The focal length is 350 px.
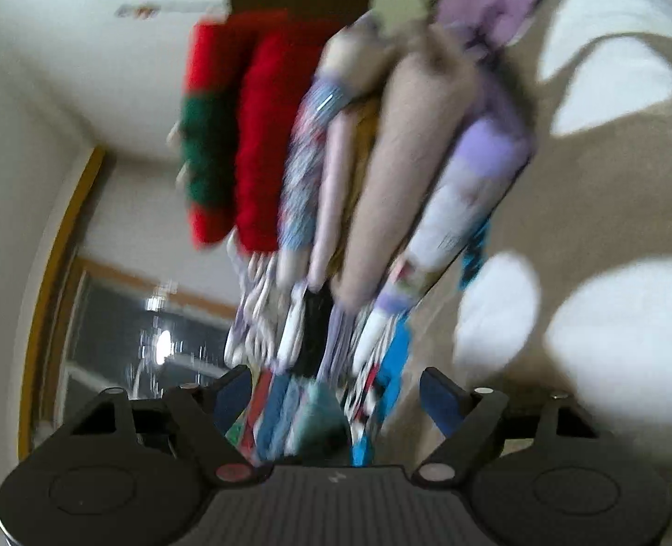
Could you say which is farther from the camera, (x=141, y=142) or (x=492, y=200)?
(x=141, y=142)

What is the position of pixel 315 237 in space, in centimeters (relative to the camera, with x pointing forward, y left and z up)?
(24.1, 1.4, 2.5)

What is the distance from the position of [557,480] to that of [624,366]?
0.046 metres

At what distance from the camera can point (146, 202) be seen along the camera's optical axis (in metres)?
1.966

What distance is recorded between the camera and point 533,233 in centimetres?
13.2

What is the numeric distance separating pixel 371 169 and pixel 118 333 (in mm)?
2225

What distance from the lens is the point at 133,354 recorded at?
183.8cm

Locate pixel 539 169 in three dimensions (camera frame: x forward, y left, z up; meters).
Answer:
(0.135, -0.094, 0.049)

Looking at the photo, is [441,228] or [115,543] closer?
[115,543]

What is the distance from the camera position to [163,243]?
75.62 inches

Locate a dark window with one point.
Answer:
(154, 338)

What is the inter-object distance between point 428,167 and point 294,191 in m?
0.089

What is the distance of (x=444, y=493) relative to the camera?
4.9cm

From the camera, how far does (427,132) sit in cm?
14.4

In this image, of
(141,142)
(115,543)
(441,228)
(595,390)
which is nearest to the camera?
(115,543)

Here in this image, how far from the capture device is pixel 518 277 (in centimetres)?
13.8

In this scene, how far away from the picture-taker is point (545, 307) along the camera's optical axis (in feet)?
0.372

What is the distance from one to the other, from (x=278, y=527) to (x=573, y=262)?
12.0cm
